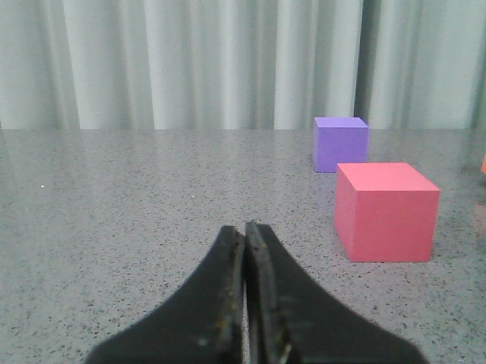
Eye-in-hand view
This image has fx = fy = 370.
- Width of the red cube @ 387,202 greater than 12 cm? Answer in JSON.
- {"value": false}
- Camera-wise, the red cube @ 387,202 or the purple cube @ 339,136, which is closer? Answer in JSON.
- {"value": "red cube"}
